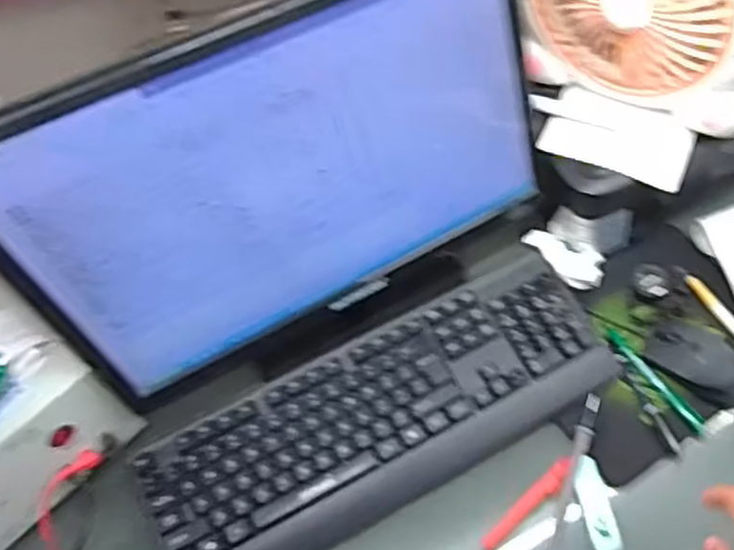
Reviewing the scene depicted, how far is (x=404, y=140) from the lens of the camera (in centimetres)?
67.4

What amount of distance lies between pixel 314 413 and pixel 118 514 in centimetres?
18.8

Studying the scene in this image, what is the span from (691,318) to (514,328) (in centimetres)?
18.1

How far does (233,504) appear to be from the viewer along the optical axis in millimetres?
701

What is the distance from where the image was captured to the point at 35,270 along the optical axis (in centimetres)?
61.0

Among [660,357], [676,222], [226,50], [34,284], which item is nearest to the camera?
[226,50]

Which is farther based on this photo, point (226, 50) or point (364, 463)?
point (364, 463)

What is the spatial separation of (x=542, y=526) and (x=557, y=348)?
0.17m

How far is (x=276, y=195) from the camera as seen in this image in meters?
0.67

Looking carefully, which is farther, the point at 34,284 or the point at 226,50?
the point at 34,284

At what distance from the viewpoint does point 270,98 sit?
1.974 feet

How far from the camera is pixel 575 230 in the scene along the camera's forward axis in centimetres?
78.0

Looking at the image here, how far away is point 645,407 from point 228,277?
1.312 feet

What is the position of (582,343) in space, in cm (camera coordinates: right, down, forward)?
(21.1, 6.8, 71.6)

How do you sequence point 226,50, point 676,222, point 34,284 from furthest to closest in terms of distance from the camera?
point 676,222
point 34,284
point 226,50

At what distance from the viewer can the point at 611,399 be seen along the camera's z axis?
699mm

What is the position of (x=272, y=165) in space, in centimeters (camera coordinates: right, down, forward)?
(-7.1, -8.9, 64.5)

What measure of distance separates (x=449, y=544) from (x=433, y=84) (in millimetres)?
428

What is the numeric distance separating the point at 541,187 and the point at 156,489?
45.2cm

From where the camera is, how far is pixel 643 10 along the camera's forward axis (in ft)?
2.06

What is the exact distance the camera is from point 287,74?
59.2 cm

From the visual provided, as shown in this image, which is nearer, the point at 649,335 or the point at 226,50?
the point at 226,50

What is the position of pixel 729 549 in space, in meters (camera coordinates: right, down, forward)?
(0.261, 0.200, 0.505)
